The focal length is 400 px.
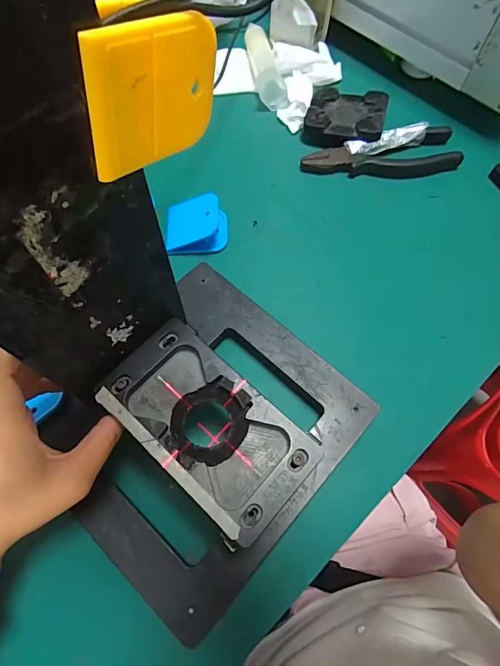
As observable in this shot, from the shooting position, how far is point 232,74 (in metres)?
0.471

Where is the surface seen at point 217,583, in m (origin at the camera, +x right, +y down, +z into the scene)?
(-0.021, 0.159, 0.252)

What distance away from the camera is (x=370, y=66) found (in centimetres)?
45.8

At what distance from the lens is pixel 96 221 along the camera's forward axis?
163mm

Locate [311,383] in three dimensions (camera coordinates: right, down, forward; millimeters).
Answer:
(47, 39, 303)

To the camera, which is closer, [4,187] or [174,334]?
[4,187]

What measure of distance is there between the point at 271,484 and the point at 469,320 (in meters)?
0.227

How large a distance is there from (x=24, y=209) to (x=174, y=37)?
0.248 ft

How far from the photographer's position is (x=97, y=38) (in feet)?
0.368

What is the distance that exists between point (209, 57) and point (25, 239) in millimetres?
95

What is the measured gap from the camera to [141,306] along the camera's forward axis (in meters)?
0.236

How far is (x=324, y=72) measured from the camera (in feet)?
1.462

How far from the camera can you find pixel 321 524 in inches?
11.31

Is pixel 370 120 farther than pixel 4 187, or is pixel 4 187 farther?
pixel 370 120

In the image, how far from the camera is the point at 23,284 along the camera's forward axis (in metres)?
0.155

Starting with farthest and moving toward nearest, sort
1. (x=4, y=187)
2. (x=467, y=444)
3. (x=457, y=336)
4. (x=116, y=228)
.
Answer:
(x=467, y=444)
(x=457, y=336)
(x=116, y=228)
(x=4, y=187)

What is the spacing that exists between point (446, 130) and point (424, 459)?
651 mm

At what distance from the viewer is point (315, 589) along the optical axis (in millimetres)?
409

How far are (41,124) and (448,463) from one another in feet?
2.663

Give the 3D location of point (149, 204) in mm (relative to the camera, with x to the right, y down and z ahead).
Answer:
(-46, -59, 181)

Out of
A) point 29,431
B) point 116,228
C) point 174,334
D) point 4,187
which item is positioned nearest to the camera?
point 4,187

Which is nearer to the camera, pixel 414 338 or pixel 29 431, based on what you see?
pixel 29 431
